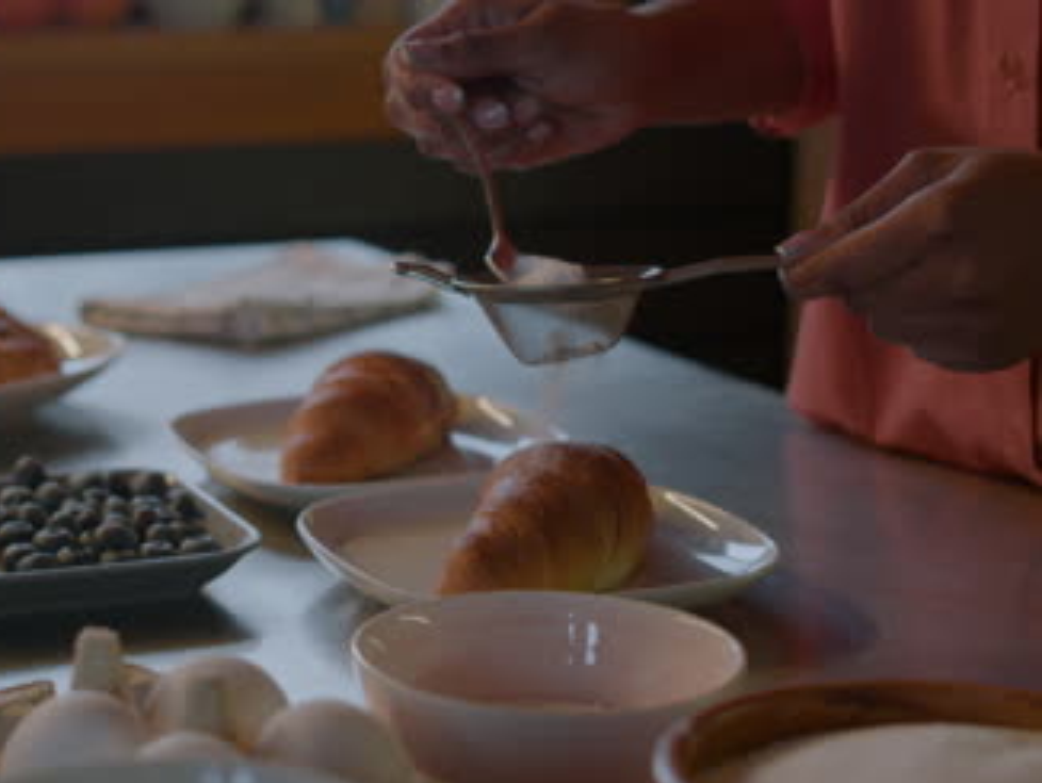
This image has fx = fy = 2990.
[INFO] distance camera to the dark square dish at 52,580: 1.2 metres
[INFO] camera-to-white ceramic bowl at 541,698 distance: 1.1 metres
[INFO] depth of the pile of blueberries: 1.3 metres
